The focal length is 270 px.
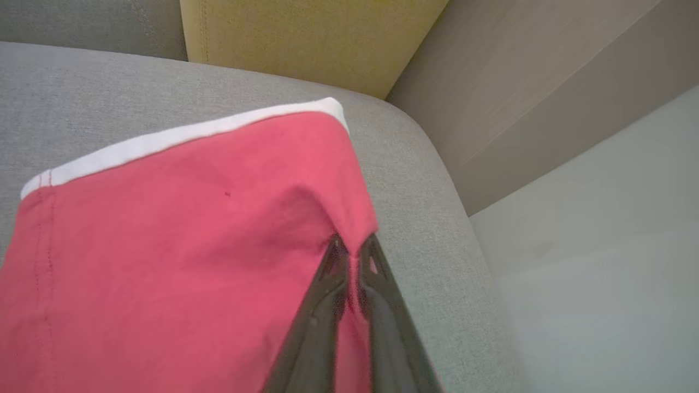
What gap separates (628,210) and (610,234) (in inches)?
1.70

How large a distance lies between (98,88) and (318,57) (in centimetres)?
23.5

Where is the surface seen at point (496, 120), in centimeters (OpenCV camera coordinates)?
(17.5, -11.7, 32.0)

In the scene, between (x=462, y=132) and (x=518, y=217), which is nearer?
(x=462, y=132)

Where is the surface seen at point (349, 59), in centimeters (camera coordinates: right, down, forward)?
(-0.1, -21.2, 35.5)

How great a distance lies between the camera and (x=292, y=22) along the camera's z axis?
0.963ft

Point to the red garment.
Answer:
(164, 246)

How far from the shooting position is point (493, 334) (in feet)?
0.776

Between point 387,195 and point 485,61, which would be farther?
point 485,61

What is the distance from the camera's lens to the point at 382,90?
427mm

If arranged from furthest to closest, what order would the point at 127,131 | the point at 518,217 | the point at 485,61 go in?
the point at 518,217 > the point at 485,61 > the point at 127,131

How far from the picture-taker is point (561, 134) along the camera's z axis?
34.9cm

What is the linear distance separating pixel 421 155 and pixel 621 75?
0.212m

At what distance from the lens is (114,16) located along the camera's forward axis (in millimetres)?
298

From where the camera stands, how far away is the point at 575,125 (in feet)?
1.102

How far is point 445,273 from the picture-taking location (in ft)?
0.806

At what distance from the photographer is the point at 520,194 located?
50.5 cm

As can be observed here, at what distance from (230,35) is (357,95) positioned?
0.526ft
